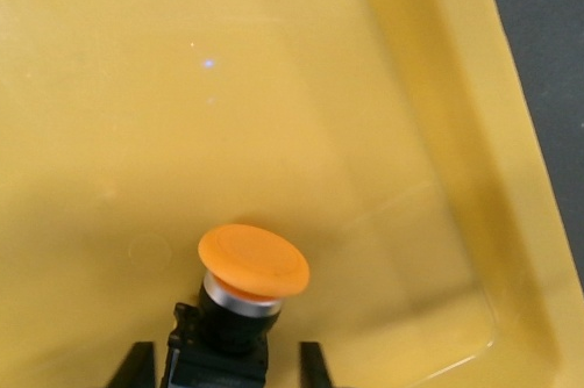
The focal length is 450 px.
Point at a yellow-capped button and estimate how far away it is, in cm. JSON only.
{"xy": [255, 263], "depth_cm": 14.6}
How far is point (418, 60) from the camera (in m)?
0.148
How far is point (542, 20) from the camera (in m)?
0.155
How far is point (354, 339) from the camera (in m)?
0.191
